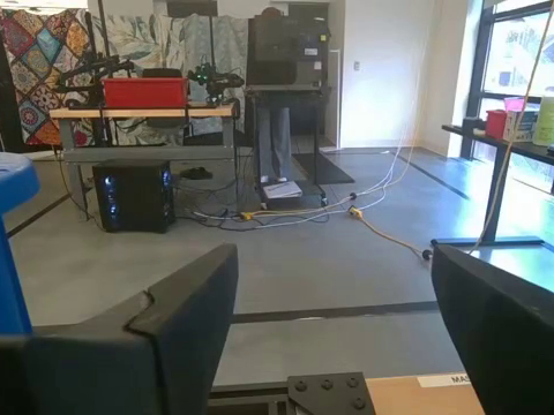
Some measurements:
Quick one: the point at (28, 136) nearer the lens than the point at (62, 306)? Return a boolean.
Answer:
False
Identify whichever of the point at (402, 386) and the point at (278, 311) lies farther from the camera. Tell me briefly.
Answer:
Farther: the point at (278, 311)
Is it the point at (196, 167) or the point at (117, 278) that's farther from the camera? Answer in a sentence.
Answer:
The point at (196, 167) is further away.
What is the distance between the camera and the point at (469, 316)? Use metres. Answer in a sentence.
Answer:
It's roughly 0.08m from the lens.
